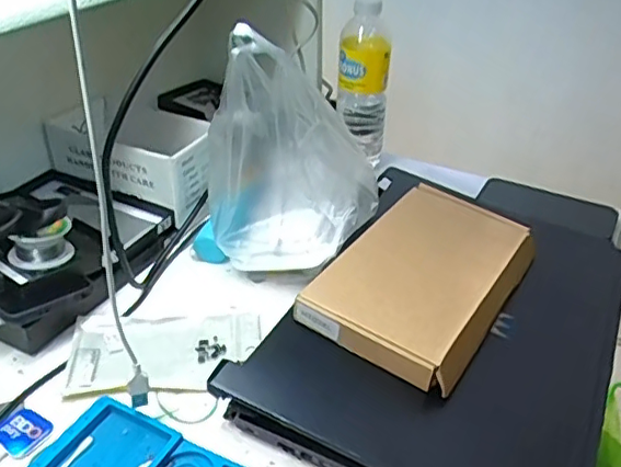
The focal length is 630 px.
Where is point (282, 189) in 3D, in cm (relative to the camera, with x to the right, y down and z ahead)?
(-2.9, -4.5, 63.4)

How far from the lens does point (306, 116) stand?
0.591 metres

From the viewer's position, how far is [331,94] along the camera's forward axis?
2.845 feet

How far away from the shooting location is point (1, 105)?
63.5 cm

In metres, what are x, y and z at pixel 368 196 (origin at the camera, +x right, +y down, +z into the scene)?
(0.058, -0.036, 0.624)

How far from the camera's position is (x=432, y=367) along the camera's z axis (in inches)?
17.64

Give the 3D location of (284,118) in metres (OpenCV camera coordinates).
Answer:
(-0.025, -0.108, 0.591)

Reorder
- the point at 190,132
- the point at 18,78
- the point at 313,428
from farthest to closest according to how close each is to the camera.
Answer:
the point at 190,132, the point at 18,78, the point at 313,428

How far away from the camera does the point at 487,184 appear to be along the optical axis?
78.9 cm

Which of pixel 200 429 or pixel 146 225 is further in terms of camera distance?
pixel 146 225

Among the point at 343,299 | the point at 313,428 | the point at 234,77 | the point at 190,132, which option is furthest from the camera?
the point at 190,132

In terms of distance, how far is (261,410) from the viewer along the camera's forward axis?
1.429 ft

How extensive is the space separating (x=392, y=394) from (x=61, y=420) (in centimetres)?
25.0

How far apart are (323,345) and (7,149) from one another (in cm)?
40.0

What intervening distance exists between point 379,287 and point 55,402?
0.271m

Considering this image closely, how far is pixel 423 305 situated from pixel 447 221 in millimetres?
140

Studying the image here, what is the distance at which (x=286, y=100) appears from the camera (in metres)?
0.589

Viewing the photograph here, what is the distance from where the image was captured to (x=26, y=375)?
20.50 inches

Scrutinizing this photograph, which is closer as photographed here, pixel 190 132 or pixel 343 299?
pixel 343 299

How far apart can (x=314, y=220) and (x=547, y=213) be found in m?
0.318

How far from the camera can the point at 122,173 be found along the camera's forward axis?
0.680m

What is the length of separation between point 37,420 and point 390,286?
0.957ft
